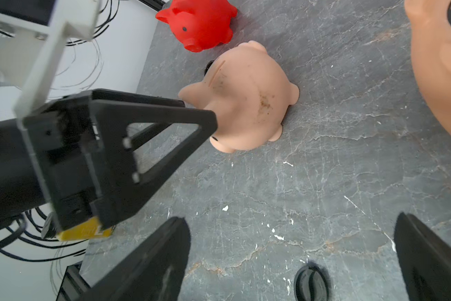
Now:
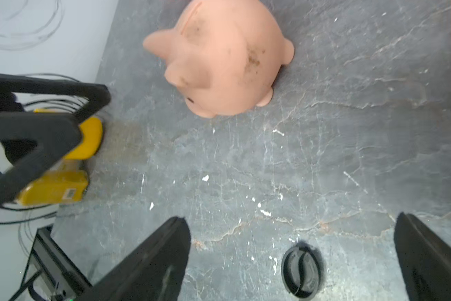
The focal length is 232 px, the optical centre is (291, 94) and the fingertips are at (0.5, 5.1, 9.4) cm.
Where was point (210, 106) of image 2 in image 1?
[231, 143]
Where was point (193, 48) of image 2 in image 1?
[217, 97]
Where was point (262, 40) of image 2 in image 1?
[272, 87]
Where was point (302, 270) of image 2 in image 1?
[312, 289]
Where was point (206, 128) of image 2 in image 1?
[225, 163]
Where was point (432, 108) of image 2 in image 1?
[413, 137]
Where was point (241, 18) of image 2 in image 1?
[255, 71]
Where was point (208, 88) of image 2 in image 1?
[229, 128]
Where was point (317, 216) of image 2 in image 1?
[323, 238]
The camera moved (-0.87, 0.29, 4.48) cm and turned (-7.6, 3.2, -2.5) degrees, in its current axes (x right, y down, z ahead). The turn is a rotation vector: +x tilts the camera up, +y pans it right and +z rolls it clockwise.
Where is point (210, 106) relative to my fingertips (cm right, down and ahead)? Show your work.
In image 1: (231, 143)
Lens distortion: small
With the camera's turn undone = (231, 143) rotated by (7.6, -3.2, 2.5) degrees = (217, 109)
Shift in x = 217 - 210 = 7 px, too small to triangulate
Depth by eye ~ 20.9 cm
Right of the camera = (x - centre x) * depth / focal length = (210 - 291) * 20.9 / 232 = -7.3 cm
Down from the camera = (y - centre y) * depth / focal length = (106 - 94) * 20.9 / 232 = 1.1 cm
From the fingertips = (right, down, depth) - fingertips = (-7.3, 1.1, 20.9) - (0.5, 5.1, 9.4) = (-7.8, -4.0, 11.5) cm
Would closing now pinch that exact spot? no
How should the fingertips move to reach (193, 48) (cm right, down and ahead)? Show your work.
In image 1: (217, 97)
Lens distortion: small, but non-square pixels can throw off triangulation
Depth by eye ~ 18.6 cm
Right of the camera ~ -7.9 cm
Down from the camera ~ -3.5 cm
From the fingertips = (right, down, depth) - fingertips = (-7.9, -3.5, 18.6) - (0.5, 5.1, 9.4) = (-8.4, -8.6, 9.2) cm
Would closing now pinch that exact spot? no
